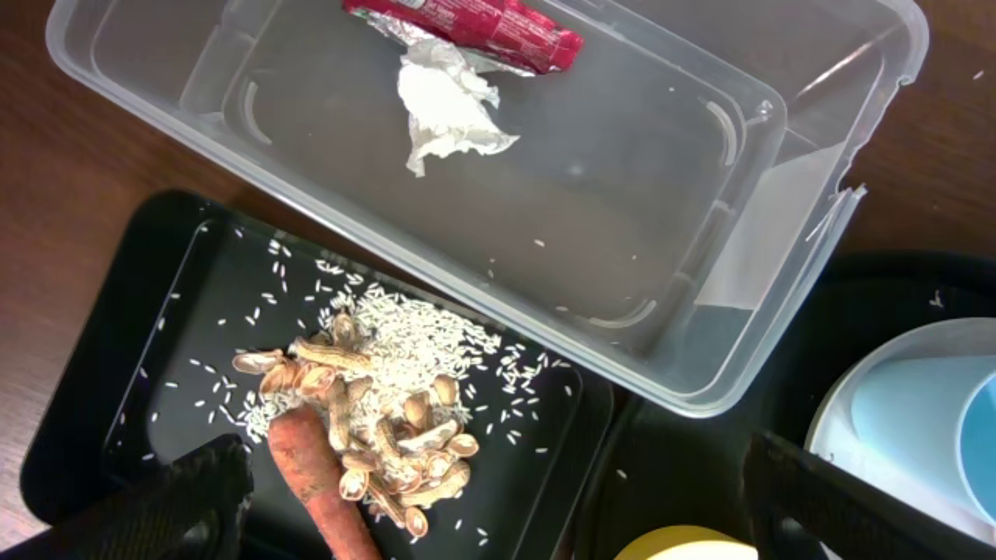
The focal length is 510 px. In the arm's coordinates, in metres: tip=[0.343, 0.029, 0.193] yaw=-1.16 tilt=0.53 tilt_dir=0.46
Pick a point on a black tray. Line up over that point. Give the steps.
Black tray: at (192, 274)
Going straight down, the gripper lands at: (506, 364)
Gap right in the image ≈ -0.190 m
Gap up in the image ≈ 0.051 m
Image right, in the arm's axes = (cos(yaw), sin(yaw)) = (cos(-1.16), sin(-1.16)) = (0.399, -0.917)
Image up, in the arm's axes = (-sin(yaw), cos(yaw)) = (0.917, 0.399)
Move = gap right * image right + gap up * image up = -0.190 * (0.399, -0.917) + 0.051 * (0.917, 0.399) = (-0.029, 0.195) m
New position = tip + move = (0.343, 0.029) + (-0.029, 0.195) = (0.314, 0.224) m
Distance to move = sqrt((-0.029)^2 + 0.195^2) = 0.197 m
Lined up before the move (within 0.02 m)? 0.197 >= 0.02, so no
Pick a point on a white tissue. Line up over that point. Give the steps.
White tissue: at (444, 91)
Going straight down, the gripper lands at: (506, 364)
Gap right in the image ≈ -0.033 m
Gap up in the image ≈ 0.143 m
Image right, in the arm's axes = (cos(yaw), sin(yaw)) = (cos(-1.16), sin(-1.16)) = (0.399, -0.917)
Image up, in the arm's axes = (-sin(yaw), cos(yaw)) = (0.917, 0.399)
Move = gap right * image right + gap up * image up = -0.033 * (0.399, -0.917) + 0.143 * (0.917, 0.399) = (0.118, 0.087) m
New position = tip + move = (0.343, 0.029) + (0.118, 0.087) = (0.461, 0.116) m
Distance to move = sqrt(0.118^2 + 0.087^2) = 0.147 m
Lined up before the move (within 0.02 m)? 0.147 >= 0.02, so no
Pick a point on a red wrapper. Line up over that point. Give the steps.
Red wrapper: at (492, 25)
Going straight down, the gripper lands at: (506, 364)
Gap right in the image ≈ -0.010 m
Gap up in the image ≈ 0.198 m
Image right, in the arm's axes = (cos(yaw), sin(yaw)) = (cos(-1.16), sin(-1.16)) = (0.399, -0.917)
Image up, in the arm's axes = (-sin(yaw), cos(yaw)) = (0.917, 0.399)
Move = gap right * image right + gap up * image up = -0.010 * (0.399, -0.917) + 0.198 * (0.917, 0.399) = (0.178, 0.088) m
New position = tip + move = (0.343, 0.029) + (0.178, 0.088) = (0.521, 0.117) m
Distance to move = sqrt(0.178^2 + 0.088^2) = 0.199 m
Lined up before the move (within 0.02 m)? 0.199 >= 0.02, so no
